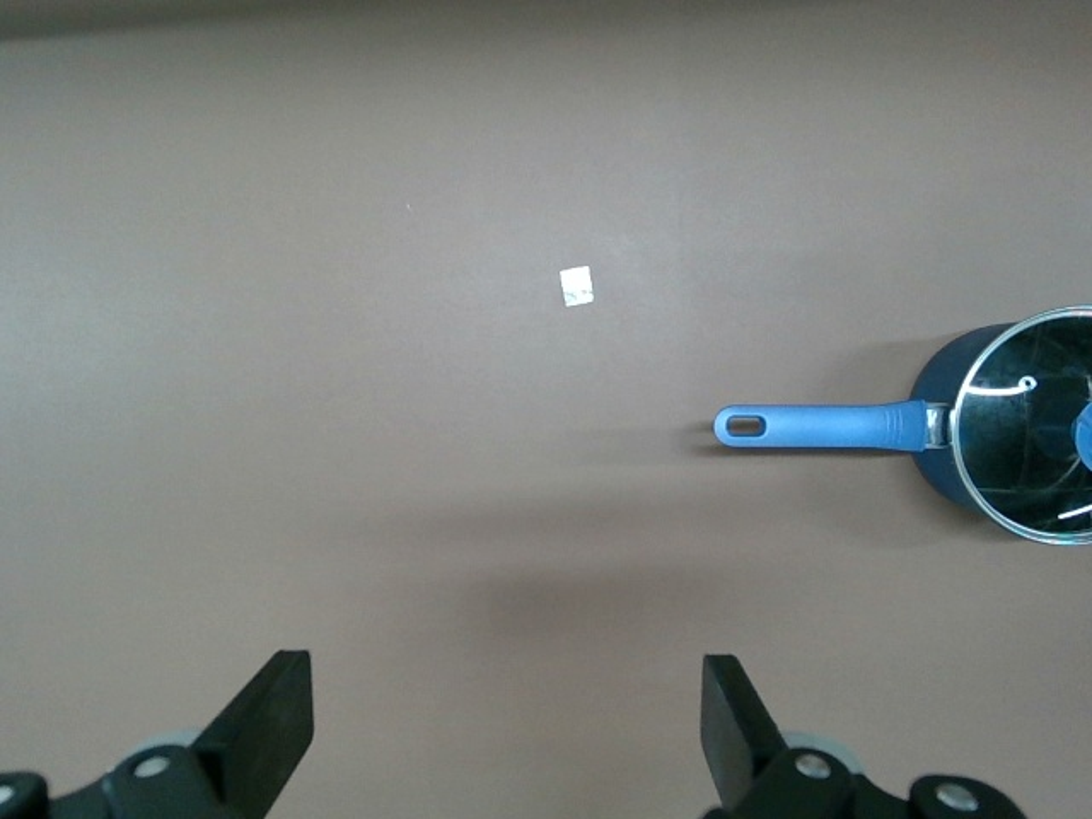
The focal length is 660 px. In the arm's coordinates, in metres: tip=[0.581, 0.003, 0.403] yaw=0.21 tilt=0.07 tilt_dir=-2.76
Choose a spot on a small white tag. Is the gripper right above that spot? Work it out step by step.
Small white tag: pixel (577, 277)
Going straight down, the gripper lands at: (572, 441)
Error right in the image: about 0.006 m
Error up in the image: about 0.140 m
Image right, in the arm's axes = (cos(yaw), sin(yaw)) = (cos(0.21), sin(0.21)) = (0.978, 0.208)
Image up, in the arm's axes = (-sin(yaw), cos(yaw)) = (-0.208, 0.978)
Move = error right * image right + error up * image up = 0.006 * (0.978, 0.208) + 0.140 * (-0.208, 0.978) = (-0.023, 0.138) m
Goal = tip + move = (0.581, 0.003) + (-0.023, 0.138) = (0.558, 0.141) m
Distance to move = sqrt((-0.023)^2 + 0.138^2) = 0.140 m
Lined up (within 0.02 m)? 0.140 >= 0.02, so no
